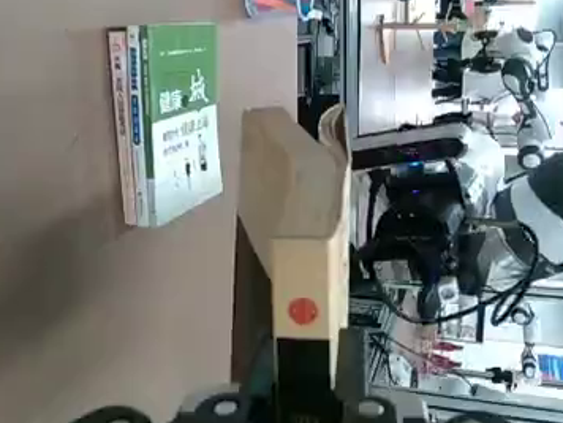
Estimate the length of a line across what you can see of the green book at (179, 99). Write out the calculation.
True size ≈ 23.6 cm
Opposite edges: (176, 25), (184, 213)
Apparent size = √((184 - 176)² + (213 - 25)²) = 188 px
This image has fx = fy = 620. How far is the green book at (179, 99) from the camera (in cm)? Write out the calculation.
Distance from the camera = focal length · true size / apparent size = 620 · 23.6 / 188 = 77.8 cm
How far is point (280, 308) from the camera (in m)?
0.12
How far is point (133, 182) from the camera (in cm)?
71.8
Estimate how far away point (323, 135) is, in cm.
17.0
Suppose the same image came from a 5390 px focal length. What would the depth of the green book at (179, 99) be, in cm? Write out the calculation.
Distance from the camera = focal length · true size / apparent size = 5390 · 23.6 / 188 = 676.6 cm
